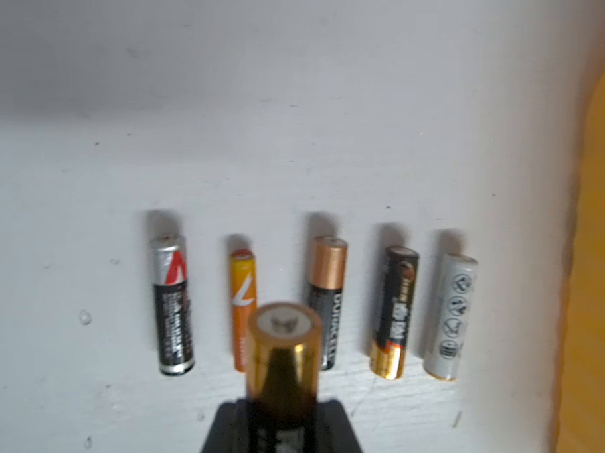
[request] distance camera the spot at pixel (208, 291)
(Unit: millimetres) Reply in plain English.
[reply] The spot at pixel (208, 291) has a depth from the camera of 179 mm.
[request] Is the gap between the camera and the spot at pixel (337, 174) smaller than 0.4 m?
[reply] yes
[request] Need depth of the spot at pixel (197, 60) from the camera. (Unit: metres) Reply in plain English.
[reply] The spot at pixel (197, 60) lies at roughly 0.158 m from the camera.
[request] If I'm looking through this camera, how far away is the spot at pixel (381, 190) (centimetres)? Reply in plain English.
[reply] The camera is separated from the spot at pixel (381, 190) by 18.6 cm.
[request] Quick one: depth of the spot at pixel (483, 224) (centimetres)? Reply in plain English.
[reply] From the lens, the spot at pixel (483, 224) is about 20.0 cm away.
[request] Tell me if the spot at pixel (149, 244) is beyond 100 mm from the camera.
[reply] yes
